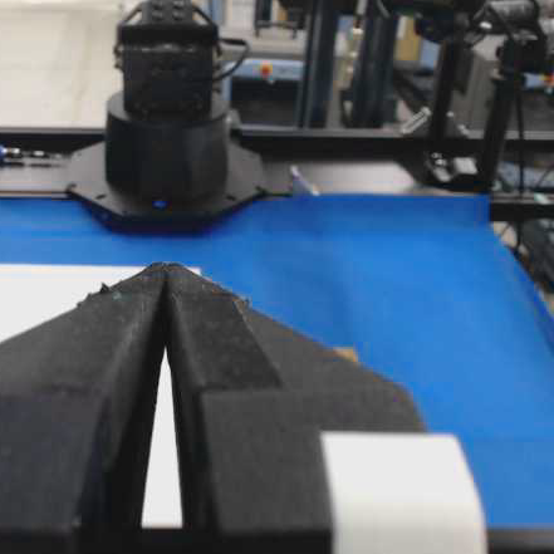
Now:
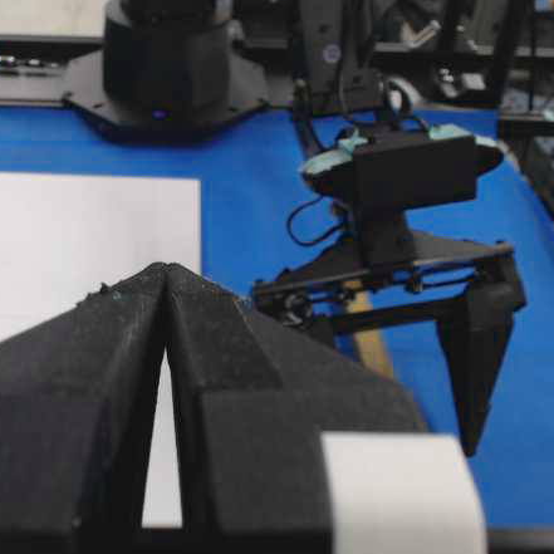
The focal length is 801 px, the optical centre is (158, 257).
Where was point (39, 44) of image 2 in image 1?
[44, 136]
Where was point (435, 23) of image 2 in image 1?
[425, 109]
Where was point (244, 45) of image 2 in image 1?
[242, 134]
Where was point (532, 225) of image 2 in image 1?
[527, 308]
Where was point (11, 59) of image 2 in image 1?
[17, 151]
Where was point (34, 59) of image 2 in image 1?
[39, 150]
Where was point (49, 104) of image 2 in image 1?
[53, 196]
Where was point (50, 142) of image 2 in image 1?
[55, 233]
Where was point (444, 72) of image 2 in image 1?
[436, 156]
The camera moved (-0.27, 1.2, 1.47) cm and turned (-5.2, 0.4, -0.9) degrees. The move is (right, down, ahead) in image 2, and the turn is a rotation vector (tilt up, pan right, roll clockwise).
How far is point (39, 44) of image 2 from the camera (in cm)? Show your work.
In image 1: (44, 136)
Lens distortion: small
Corrected for the turn = (44, 136) rotated by (5.2, -0.4, 0.9) degrees = (39, 58)
Disparity in y = 58 - 44 = 14 px
Pixels from centre = 58 - 257 = -199 px
Depth = (focal length * move down - pixels from centre * move ahead) / disparity = (801 * 1.2 - (-199) * 1.47) / 14 = (961.2 - (-292.53)) / 14 = 1253.73 / 14 = 89.6 cm
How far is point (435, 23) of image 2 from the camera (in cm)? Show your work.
In image 1: (425, 109)
Lens distortion: small
Corrected for the turn = (425, 109) rotated by (5.2, -0.4, 0.9) degrees = (427, 37)
Disparity in y = 37 - 23 = 14 px
Pixels from centre = 37 - 257 = -220 px
Depth = (focal length * move down - pixels from centre * move ahead) / disparity = (801 * 1.2 - (-220) * 1.47) / 14 = (961.2 - (-323.4)) / 14 = 1284.6 / 14 = 91.8 cm
